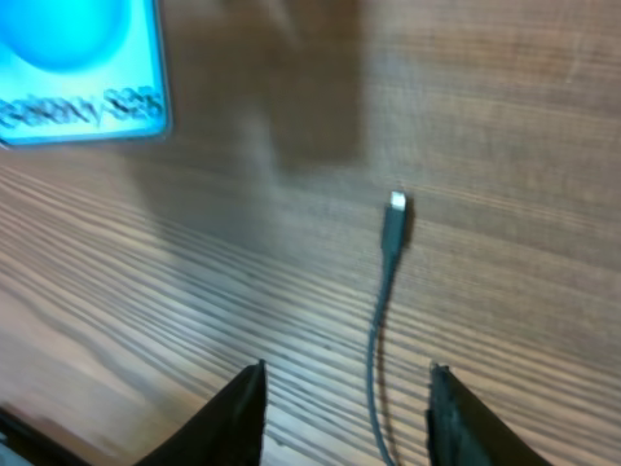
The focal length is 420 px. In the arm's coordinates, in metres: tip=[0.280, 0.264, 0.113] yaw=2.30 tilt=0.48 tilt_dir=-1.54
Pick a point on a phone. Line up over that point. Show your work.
Phone: pixel (62, 60)
Spot straight below the gripper: (442, 270)
Offset right in the image ≈ -0.121 m
Offset up in the image ≈ 0.090 m
Image right, in the arm's axes = (cos(yaw), sin(yaw)) = (cos(2.30), sin(2.30)) = (-0.666, 0.746)
Image up, in the arm's axes = (-sin(yaw), cos(yaw)) = (-0.746, -0.666)
Move = offset right · image right + offset up · image up = -0.121 · (-0.666, 0.746) + 0.090 · (-0.746, -0.666) = (0.013, -0.150) m
Goal = tip + move = (0.280, 0.264) + (0.013, -0.150) = (0.293, 0.114) m
Distance to move = √(0.013² + (-0.150)²) = 0.151 m
Lined up to begin with (within 0.02 m)? 0.151 ≥ 0.02, so no
